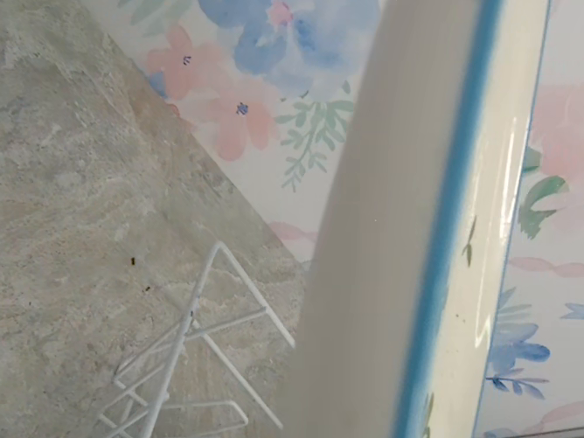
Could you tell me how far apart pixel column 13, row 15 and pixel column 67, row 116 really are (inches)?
2.9
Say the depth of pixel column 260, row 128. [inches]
22.5
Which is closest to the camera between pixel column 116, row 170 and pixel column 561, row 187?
pixel column 116, row 170
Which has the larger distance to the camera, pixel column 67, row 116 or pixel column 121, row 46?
pixel column 121, row 46
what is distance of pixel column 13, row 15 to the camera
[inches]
16.2
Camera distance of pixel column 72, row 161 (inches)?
16.7
